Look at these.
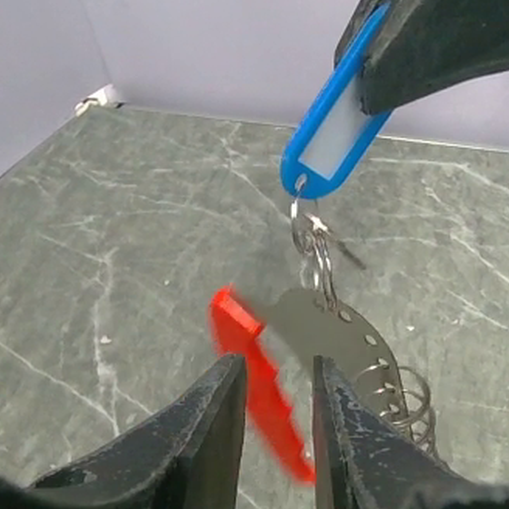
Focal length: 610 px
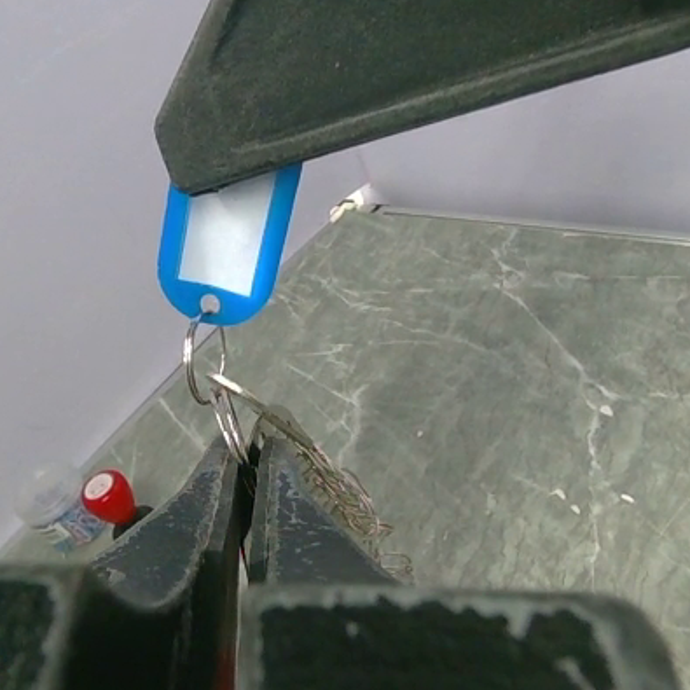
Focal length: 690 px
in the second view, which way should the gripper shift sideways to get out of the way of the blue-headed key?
right
